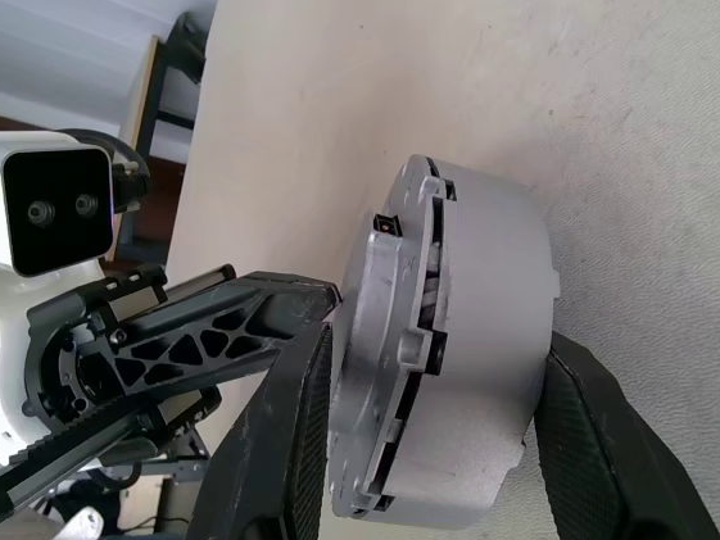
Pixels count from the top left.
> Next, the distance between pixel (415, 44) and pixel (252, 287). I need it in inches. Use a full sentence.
Going straight from pixel (415, 44) to pixel (252, 287) covers 5.1 inches.
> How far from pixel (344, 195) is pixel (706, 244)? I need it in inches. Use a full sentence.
The direct distance between pixel (706, 244) and pixel (344, 195) works out to 6.2 inches.
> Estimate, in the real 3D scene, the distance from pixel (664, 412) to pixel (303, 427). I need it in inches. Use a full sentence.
From pixel (664, 412) to pixel (303, 427) it is 2.9 inches.
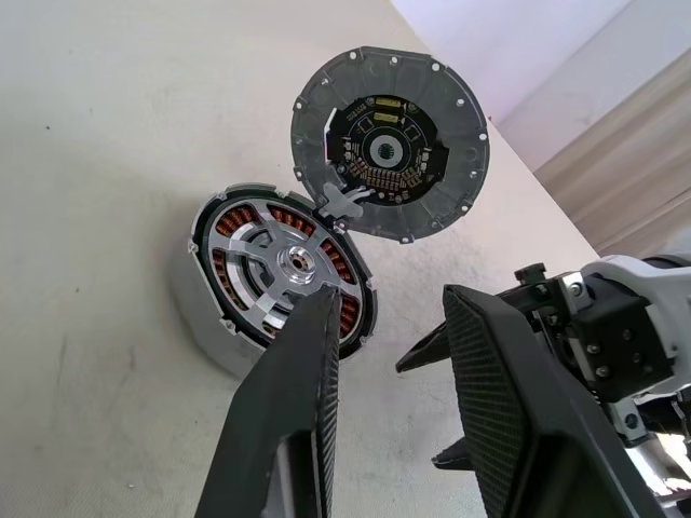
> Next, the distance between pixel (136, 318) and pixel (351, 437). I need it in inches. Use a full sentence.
Going straight from pixel (136, 318) to pixel (351, 437) covers 4.2 inches.
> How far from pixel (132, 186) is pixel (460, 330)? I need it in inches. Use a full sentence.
The direct distance between pixel (460, 330) and pixel (132, 186) works out to 6.8 inches.
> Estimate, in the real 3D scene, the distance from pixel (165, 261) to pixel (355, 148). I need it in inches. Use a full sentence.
From pixel (165, 261) to pixel (355, 148) it is 3.9 inches.
